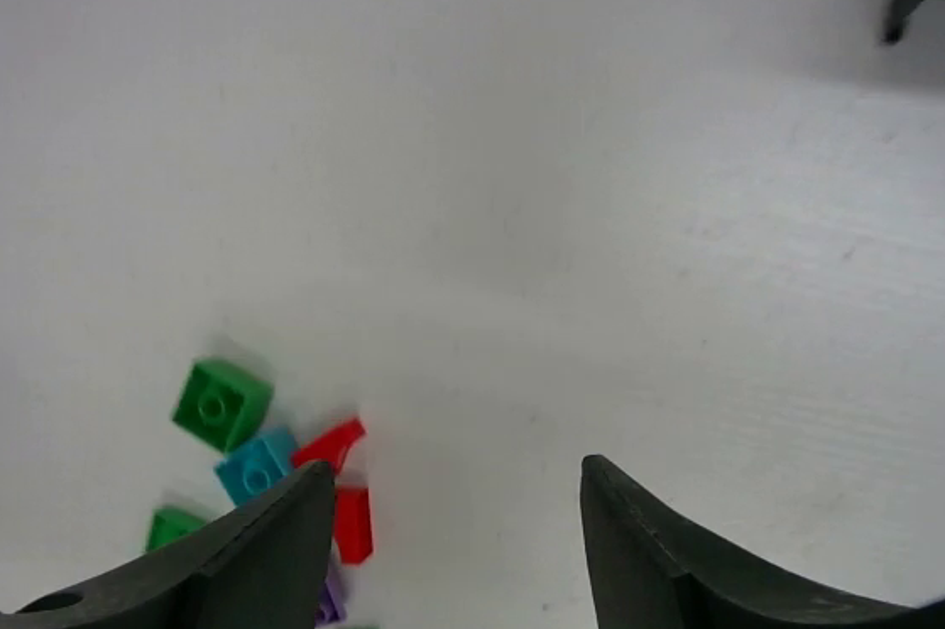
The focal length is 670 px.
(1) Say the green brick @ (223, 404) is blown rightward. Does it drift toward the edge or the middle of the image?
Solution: The middle.
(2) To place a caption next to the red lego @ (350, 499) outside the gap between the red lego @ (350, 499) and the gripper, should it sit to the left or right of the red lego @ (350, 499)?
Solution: Left.
